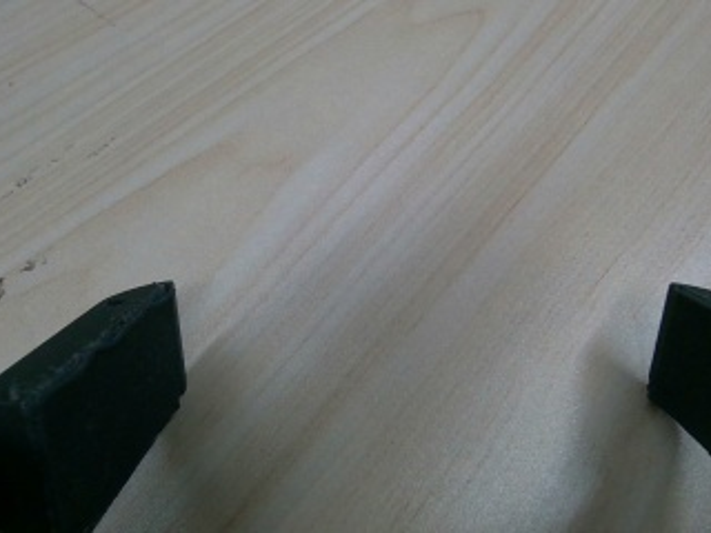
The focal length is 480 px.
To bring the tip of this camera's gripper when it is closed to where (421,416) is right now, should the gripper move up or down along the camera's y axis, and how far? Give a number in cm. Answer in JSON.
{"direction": "down", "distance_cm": 2.3}

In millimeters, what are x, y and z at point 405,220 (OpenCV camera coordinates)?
(12, -11, 115)

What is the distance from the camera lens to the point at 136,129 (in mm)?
131

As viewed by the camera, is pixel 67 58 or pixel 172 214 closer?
pixel 172 214

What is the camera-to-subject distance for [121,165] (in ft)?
0.413

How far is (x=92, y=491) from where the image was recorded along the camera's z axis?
0.061m

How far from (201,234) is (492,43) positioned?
10.1cm

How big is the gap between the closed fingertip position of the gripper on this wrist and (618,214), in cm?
5.3

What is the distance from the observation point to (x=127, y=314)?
7.2cm

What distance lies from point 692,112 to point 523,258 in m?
0.070

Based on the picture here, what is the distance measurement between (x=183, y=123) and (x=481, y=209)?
83mm

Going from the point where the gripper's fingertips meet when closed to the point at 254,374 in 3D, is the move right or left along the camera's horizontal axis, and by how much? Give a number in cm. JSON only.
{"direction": "left", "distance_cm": 3.5}

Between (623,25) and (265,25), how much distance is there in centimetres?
11.0

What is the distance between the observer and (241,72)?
0.459ft

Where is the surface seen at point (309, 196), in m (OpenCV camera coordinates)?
(-0.011, -0.017, 0.119)

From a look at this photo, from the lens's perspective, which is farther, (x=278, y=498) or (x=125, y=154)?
(x=125, y=154)

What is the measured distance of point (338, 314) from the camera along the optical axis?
0.105m

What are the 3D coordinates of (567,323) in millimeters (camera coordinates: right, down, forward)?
(46, 12, 103)

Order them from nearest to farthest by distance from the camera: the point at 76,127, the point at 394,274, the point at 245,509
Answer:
the point at 245,509 → the point at 394,274 → the point at 76,127

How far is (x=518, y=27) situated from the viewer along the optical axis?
0.145 m

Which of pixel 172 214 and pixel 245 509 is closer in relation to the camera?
pixel 245 509

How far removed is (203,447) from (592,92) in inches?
5.24

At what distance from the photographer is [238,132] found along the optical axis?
130mm

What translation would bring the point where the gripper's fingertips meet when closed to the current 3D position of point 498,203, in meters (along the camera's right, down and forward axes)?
(0.021, -0.022, 0.005)

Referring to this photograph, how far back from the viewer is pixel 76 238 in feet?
0.382

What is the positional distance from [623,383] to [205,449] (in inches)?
3.34

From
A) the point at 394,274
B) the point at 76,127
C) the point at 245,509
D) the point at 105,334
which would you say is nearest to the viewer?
the point at 105,334
